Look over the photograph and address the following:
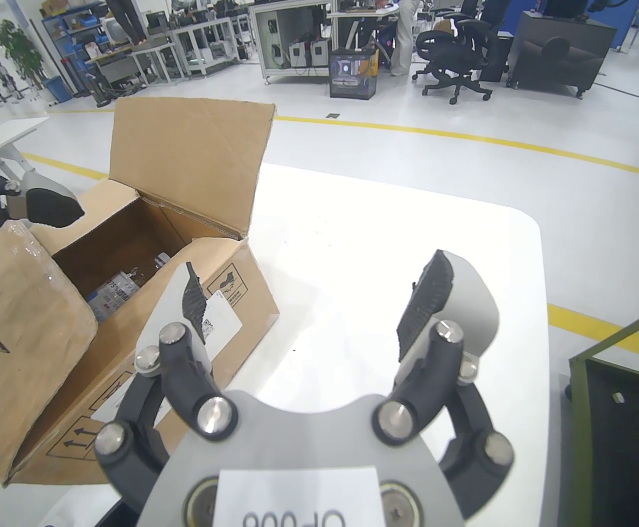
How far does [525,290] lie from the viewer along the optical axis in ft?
1.073

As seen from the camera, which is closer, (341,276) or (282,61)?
(341,276)

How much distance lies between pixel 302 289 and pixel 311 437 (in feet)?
1.066

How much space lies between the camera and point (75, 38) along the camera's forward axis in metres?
3.759

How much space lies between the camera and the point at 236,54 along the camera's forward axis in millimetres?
4139

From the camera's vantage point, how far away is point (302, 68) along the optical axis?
2837 mm

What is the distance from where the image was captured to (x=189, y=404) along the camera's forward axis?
63 mm

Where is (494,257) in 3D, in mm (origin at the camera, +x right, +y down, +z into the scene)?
(300, 0, 368)

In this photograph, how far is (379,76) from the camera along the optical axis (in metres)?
2.848

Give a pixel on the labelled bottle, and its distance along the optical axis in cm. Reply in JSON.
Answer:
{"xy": [115, 291], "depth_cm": 34.0}

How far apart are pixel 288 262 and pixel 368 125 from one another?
204.9 cm

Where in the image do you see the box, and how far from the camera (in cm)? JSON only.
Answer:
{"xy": [188, 148], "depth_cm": 25.6}

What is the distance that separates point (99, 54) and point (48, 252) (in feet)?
19.829

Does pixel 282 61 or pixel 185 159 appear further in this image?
pixel 282 61

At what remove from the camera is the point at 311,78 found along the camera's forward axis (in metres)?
3.045

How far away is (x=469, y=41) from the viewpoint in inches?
79.70

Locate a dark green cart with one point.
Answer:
(603, 398)

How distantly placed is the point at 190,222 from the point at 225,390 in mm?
214

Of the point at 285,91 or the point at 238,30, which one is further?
the point at 238,30

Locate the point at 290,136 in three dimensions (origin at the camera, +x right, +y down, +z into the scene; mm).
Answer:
(-166, -1056, 2065)
